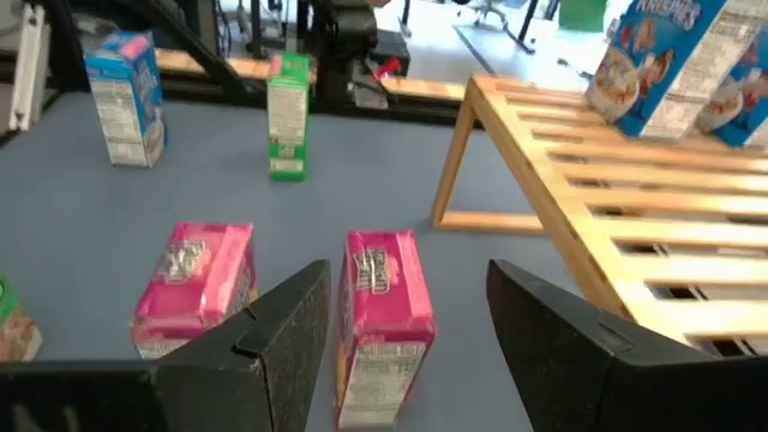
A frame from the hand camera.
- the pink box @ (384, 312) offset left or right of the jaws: left 0.008 m
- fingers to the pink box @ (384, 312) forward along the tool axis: 0.063 m
